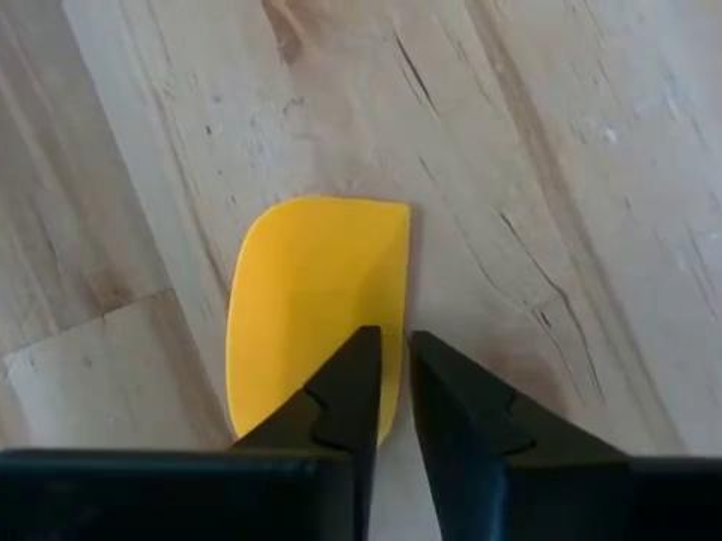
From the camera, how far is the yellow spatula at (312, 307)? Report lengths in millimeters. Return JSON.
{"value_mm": 100}
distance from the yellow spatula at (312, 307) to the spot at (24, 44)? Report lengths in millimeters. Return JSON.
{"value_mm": 89}
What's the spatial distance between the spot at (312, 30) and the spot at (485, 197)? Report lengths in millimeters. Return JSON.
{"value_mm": 53}
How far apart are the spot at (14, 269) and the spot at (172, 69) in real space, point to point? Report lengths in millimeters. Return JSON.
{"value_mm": 59}
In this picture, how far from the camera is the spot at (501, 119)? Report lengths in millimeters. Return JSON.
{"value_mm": 107}
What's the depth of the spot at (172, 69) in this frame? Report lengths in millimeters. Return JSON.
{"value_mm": 108}
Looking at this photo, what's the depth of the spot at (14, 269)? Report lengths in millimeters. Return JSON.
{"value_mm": 110}
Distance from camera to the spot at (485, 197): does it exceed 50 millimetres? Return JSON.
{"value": true}
